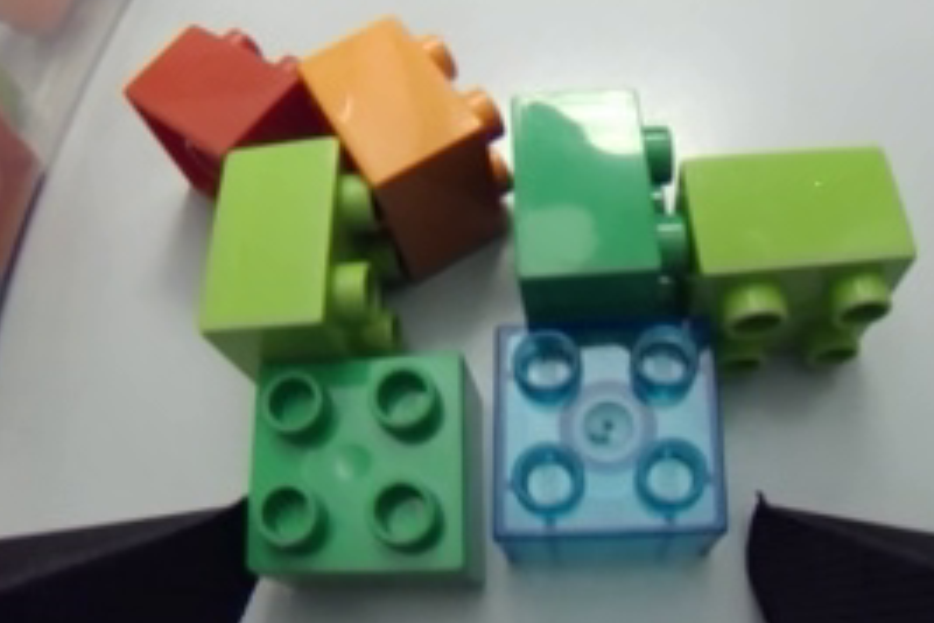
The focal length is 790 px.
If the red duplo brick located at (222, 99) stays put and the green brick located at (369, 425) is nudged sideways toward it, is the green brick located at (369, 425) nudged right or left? Left
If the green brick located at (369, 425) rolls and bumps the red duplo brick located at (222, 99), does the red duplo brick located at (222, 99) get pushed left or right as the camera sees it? Left
